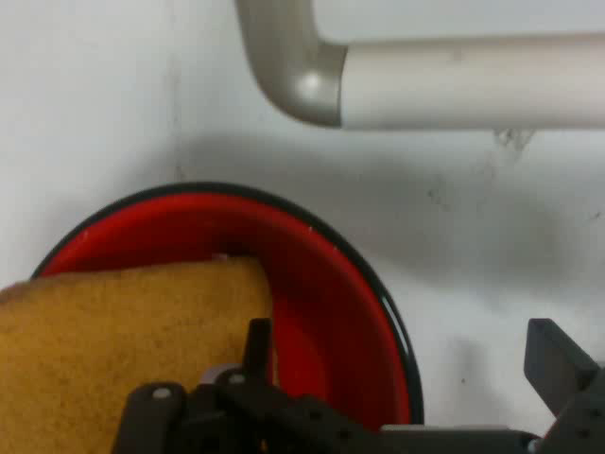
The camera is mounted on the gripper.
How far do you reckon pixel <461, 259> is from the red bowl at <321, 302>?
Answer:
~0.06 metres
closer one? pixel <461, 259> / pixel <55, 336>
Answer:
pixel <55, 336>
Figure out whether pixel <565, 221> or pixel <330, 90> is nearer the camera.
Answer:
pixel <330, 90>
How far into the scene is the red bowl at <321, 302>, counting from the camera?
Answer:
~0.22 metres
How far does pixel <233, 263> lie from the point of view of this shot?
Answer:
~0.22 metres
For this image, determine the depth of pixel <388, 31>.
Answer:
~0.25 metres
What is the direct line distance between pixel <565, 221> and pixel <56, 211>?
Answer:
~0.22 metres
what depth is pixel <56, 211> at
Answer:
~0.27 metres
